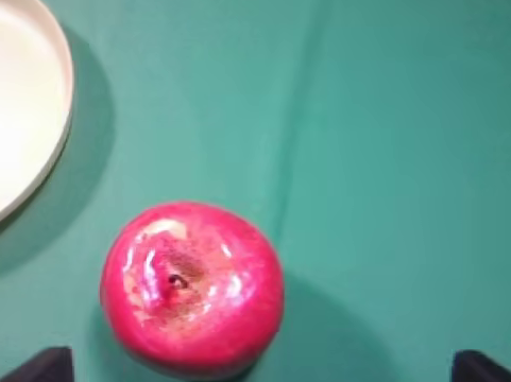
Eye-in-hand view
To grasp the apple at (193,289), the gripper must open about 3.0 inches.
